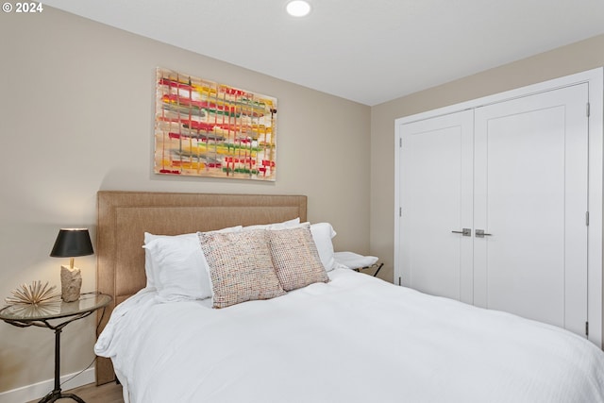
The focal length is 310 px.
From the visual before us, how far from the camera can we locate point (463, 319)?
1.56 metres

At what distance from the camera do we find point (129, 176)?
2.22 m

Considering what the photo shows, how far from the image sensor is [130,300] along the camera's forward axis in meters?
1.92

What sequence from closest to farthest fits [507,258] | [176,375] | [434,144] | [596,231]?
[176,375]
[596,231]
[507,258]
[434,144]

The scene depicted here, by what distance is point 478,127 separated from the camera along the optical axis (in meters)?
2.84

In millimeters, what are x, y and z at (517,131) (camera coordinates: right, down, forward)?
(1792, -580, 2604)

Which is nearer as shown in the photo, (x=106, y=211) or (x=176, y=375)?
(x=176, y=375)

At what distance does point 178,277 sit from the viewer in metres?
1.87

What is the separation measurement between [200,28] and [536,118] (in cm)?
264

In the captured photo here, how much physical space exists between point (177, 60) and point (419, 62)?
1.96 metres

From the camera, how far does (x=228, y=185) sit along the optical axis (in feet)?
8.82

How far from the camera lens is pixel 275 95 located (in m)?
2.96

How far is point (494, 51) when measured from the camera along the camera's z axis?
8.04 feet

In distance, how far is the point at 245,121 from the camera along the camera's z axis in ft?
8.97

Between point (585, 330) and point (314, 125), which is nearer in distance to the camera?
point (585, 330)

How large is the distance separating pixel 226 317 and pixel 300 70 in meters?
2.19

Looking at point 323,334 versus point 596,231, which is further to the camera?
point 596,231

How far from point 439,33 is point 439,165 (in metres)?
1.32

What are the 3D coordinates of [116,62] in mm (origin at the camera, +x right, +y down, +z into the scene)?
(-1278, -956, 2160)

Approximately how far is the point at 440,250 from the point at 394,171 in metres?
0.98

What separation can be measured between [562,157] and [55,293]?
3.65m

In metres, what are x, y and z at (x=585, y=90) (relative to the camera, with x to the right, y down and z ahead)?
(2.05, -0.81, 2.27)

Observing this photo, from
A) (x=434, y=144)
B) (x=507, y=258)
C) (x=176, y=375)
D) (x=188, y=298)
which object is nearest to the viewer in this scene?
(x=176, y=375)
